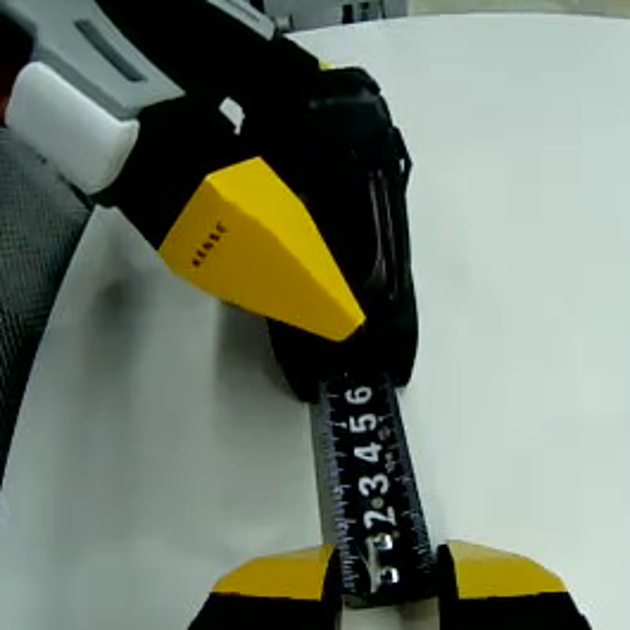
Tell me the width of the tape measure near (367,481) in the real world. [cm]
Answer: 2.3 centimeters
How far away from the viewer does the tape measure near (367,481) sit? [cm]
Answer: 12.6 centimeters
